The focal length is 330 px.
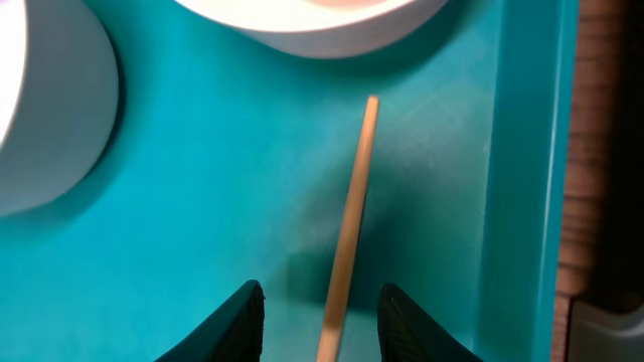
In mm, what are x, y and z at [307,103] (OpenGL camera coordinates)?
(-4, 29, -124)

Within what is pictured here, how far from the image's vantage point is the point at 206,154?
0.132m

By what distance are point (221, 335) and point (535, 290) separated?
8.9 centimetres

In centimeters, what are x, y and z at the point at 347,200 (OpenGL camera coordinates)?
(1.0, -0.8, -12.0)

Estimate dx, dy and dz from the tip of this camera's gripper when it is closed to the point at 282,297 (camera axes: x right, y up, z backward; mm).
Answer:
(-14, -10, -29)

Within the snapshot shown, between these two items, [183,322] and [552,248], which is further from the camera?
[183,322]

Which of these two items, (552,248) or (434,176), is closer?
(552,248)

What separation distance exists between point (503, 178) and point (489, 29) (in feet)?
0.171

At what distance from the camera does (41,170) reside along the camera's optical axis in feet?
0.367

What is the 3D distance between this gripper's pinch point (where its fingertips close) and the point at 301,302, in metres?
0.030

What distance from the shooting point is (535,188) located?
98 millimetres

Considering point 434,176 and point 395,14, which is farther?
point 434,176

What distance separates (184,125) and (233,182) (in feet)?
0.107

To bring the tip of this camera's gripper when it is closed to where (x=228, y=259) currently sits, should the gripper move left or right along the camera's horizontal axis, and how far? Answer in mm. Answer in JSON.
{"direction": "left", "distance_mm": 35}

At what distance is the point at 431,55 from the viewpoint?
0.380 feet

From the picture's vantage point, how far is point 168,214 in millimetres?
135

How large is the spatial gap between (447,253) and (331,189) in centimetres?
4.6

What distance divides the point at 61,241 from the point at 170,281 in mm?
58

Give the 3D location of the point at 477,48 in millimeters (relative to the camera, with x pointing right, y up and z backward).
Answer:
(55, 46, -113)

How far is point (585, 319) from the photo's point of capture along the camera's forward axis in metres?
0.101

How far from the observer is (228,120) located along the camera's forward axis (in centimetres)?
13.1

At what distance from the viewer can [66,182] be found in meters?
0.129

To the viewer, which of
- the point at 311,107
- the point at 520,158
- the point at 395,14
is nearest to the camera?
the point at 395,14

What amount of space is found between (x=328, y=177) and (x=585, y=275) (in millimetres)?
91

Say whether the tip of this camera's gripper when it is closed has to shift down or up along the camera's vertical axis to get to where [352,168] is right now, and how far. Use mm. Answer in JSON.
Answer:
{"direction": "up", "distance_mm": 39}

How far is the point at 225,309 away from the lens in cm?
7.4

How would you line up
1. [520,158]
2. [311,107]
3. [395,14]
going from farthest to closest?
[311,107] > [520,158] > [395,14]
